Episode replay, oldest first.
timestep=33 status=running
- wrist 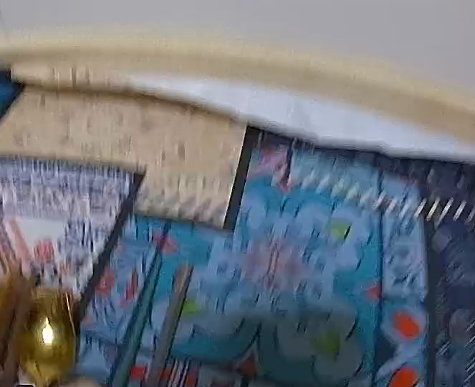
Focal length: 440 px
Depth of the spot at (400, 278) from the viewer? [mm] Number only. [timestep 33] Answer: 255
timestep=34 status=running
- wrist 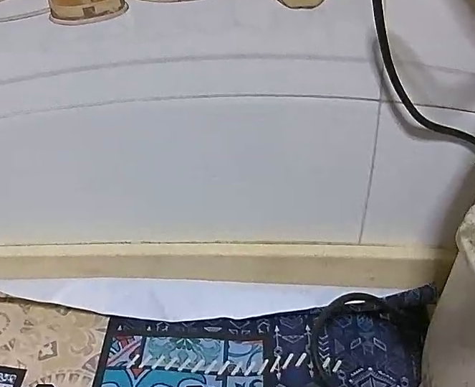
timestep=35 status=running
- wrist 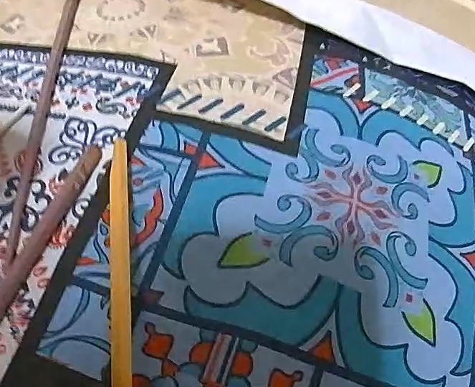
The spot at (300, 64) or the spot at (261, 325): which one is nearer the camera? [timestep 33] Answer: spot at (261, 325)
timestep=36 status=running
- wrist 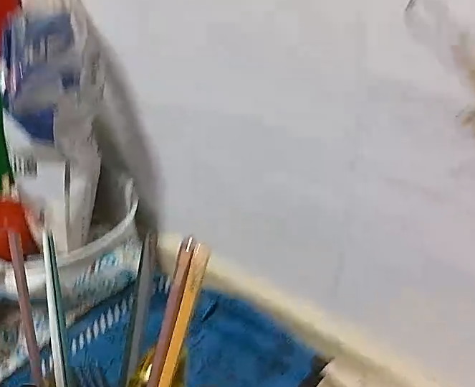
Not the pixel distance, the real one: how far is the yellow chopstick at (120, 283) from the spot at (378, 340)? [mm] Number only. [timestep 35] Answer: 95
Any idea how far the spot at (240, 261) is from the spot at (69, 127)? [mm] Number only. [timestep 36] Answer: 216
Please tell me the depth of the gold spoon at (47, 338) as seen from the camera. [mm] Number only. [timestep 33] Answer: 200
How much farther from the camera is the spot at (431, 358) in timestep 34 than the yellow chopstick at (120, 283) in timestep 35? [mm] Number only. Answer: 145
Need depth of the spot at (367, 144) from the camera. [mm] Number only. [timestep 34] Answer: 334
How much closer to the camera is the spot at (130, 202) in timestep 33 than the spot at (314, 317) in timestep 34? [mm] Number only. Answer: 76
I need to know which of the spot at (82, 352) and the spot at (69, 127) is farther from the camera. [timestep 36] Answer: spot at (82, 352)
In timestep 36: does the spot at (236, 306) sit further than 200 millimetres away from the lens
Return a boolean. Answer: True
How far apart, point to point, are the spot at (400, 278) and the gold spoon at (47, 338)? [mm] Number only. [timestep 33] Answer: 206
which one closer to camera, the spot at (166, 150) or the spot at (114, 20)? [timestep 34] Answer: spot at (114, 20)
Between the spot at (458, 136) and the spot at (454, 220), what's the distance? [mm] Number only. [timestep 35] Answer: 58
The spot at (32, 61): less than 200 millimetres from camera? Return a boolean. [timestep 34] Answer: False
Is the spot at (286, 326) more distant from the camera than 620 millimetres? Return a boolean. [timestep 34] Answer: False
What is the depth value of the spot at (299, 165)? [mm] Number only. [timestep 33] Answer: 312
